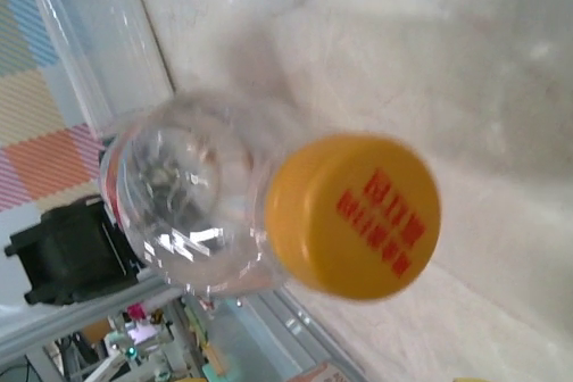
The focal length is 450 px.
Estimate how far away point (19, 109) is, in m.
0.612
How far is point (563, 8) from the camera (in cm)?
7.0
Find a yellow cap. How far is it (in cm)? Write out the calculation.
Position in the image: (354, 209)
Edge pixels: (265, 216), (439, 216)
Apparent size = 439 - 265 = 174 px
Real size ≈ 3.0 cm
Depth = focal length * real size / apparent size = 450 * 3.0 / 174 = 7.8 cm
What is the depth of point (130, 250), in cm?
42.9
